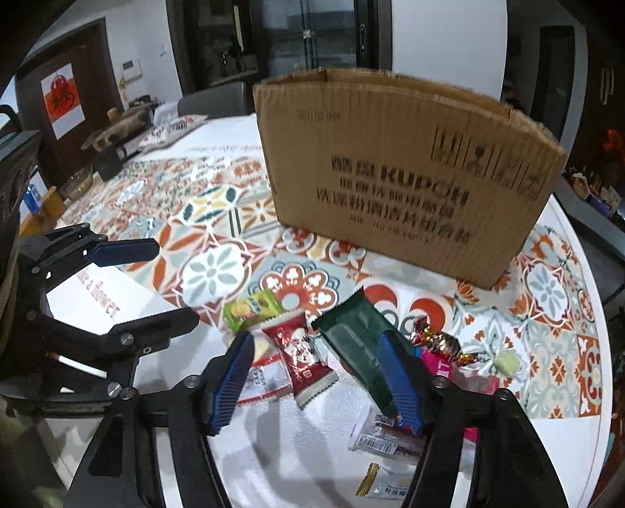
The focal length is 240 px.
The distance between the camera and the spot at x=235, y=286 comes out to 21.4 centimeters.
Along the camera's viewing axis, the spot at x=259, y=207 is 28.7 centimeters out.
Seen from the camera, the spot at x=315, y=166 lies at a depth of 17.7 centimeters.
The depth of the spot at x=161, y=400 is 6.5 centimeters.
From where the picture was taken, the spot at x=265, y=396 is about 14.5 centimeters away.
The spot at x=243, y=374 is at a depth of 9.9 centimeters.
